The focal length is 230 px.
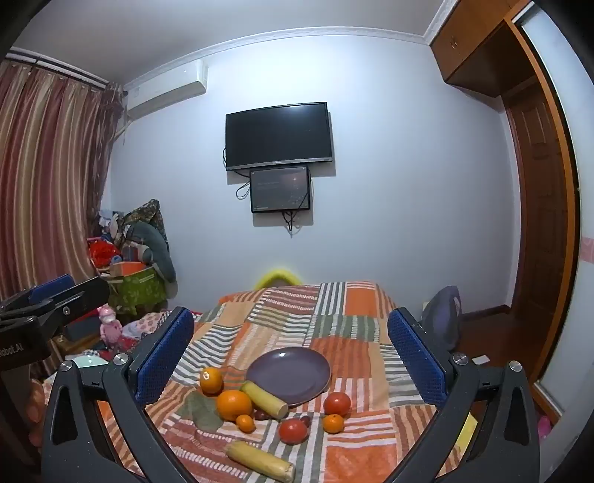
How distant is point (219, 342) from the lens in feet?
2.04

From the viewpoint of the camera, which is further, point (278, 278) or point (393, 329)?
point (278, 278)

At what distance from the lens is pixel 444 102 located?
1.25 m

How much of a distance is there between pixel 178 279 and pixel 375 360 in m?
1.69

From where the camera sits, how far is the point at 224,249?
1645 millimetres

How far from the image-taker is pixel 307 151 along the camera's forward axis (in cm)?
140.2

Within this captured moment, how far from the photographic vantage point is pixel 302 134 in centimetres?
138.9

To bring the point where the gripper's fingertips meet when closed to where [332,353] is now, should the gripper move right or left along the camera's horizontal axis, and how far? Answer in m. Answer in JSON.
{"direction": "right", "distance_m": 0.112}

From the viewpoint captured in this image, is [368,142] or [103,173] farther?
[103,173]

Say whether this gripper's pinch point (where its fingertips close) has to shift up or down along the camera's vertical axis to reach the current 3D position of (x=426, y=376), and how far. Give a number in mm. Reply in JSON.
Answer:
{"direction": "down", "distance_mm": 17}

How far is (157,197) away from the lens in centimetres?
166.2

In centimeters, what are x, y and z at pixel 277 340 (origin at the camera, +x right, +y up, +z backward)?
(-3.7, -27.4, -63.5)

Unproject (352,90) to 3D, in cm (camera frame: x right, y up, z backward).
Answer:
(45.5, 114.9, -135.6)

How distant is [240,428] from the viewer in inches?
11.73

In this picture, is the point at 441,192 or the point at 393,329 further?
the point at 441,192

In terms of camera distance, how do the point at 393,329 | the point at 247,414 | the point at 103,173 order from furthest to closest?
the point at 103,173
the point at 247,414
the point at 393,329

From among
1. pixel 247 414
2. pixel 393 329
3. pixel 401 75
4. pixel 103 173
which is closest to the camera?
pixel 393 329

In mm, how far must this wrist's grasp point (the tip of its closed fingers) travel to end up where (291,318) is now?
638

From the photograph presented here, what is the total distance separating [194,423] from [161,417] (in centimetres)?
7.1

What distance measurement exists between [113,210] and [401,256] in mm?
2568

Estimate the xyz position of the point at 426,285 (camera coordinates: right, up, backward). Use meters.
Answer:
(1.017, -0.288, -1.488)

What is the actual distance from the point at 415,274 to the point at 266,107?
159.4cm

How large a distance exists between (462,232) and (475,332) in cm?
82.5

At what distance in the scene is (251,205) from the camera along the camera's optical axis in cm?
150.3

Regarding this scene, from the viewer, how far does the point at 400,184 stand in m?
1.42

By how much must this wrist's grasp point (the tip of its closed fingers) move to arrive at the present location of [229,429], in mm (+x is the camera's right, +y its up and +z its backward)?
(-108, -283, -168)

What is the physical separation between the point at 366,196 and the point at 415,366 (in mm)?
1509
